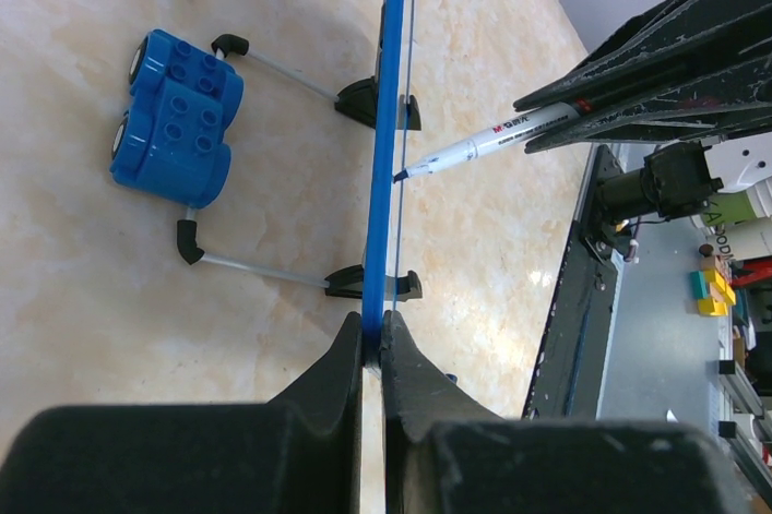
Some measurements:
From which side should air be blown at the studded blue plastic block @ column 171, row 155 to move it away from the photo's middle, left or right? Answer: right
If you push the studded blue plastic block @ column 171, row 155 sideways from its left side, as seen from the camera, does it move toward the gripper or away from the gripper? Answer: toward the gripper
